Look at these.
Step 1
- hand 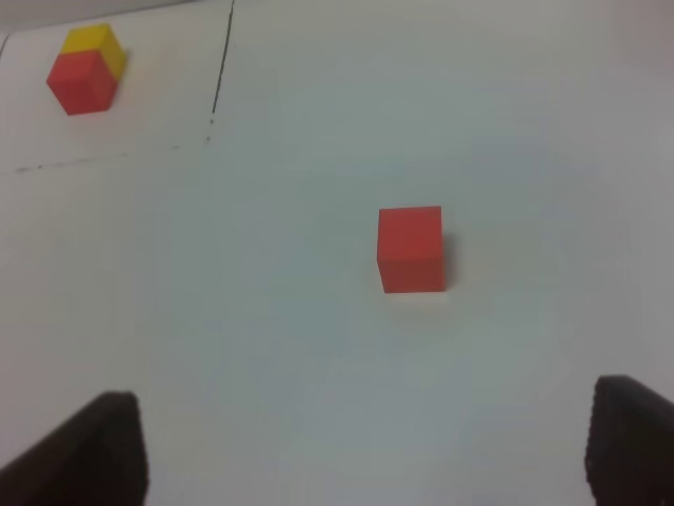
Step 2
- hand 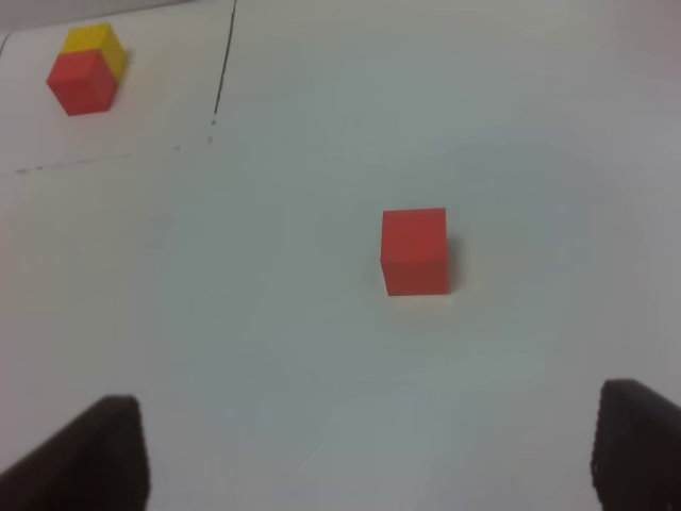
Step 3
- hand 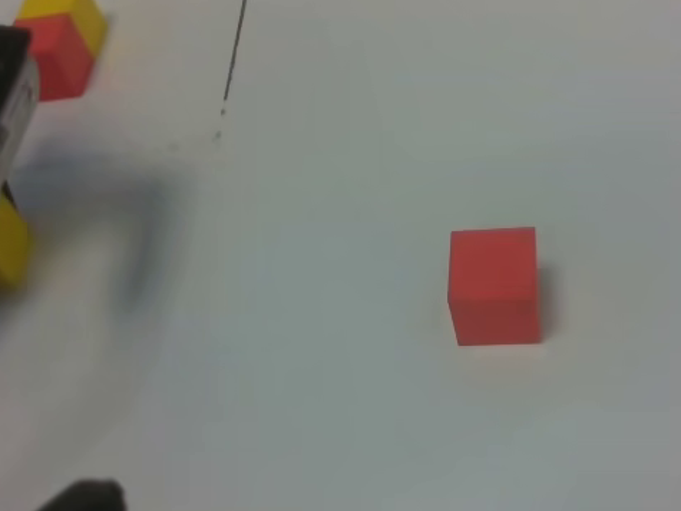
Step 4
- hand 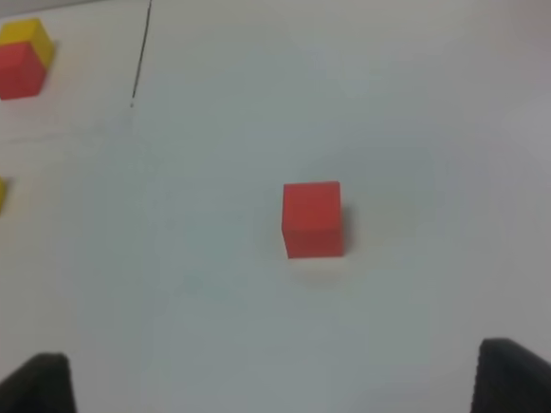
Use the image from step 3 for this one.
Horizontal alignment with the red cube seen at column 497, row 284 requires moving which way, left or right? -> right
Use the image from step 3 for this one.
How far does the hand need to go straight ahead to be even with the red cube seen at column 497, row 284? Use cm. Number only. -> 26.6
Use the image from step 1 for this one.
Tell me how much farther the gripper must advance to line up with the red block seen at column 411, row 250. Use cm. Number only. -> 26.5
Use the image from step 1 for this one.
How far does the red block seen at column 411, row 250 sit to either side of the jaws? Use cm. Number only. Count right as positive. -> 5.0
